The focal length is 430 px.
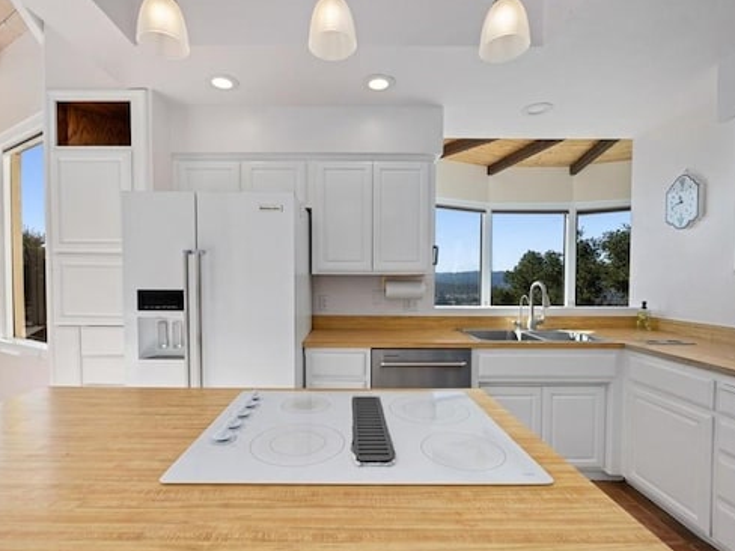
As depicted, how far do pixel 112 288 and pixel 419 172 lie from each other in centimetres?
220

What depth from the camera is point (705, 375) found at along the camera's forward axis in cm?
209

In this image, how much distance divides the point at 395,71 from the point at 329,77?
0.41 meters

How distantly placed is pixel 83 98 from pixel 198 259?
1394 millimetres

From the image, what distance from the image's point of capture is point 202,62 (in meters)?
2.42

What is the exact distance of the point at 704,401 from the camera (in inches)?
82.0

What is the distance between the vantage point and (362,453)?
3.06 ft

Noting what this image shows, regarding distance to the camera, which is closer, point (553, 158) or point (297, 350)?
point (297, 350)

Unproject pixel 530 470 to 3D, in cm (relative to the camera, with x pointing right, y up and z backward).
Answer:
(34, -40, -88)

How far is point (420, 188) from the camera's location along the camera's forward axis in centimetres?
307

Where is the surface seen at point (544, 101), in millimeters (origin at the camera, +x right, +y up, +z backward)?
(1153, 1134, -2900)

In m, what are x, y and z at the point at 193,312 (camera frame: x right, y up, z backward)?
(-0.96, -0.21, -2.30)

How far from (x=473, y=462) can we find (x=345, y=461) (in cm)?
28

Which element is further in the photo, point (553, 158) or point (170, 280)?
point (553, 158)

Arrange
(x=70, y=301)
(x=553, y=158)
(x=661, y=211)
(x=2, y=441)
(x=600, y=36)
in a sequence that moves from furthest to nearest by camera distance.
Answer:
(x=553, y=158)
(x=661, y=211)
(x=70, y=301)
(x=600, y=36)
(x=2, y=441)

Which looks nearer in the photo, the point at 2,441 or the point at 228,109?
the point at 2,441

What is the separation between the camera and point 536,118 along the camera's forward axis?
317cm

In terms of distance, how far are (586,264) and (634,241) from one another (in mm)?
2420

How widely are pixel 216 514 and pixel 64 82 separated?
303 centimetres

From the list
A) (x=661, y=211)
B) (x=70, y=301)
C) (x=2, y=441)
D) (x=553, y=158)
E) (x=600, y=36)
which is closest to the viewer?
(x=2, y=441)

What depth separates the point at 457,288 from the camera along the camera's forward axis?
5.71m

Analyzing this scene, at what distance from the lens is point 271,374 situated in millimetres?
2402

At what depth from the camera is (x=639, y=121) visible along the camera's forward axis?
3.27m
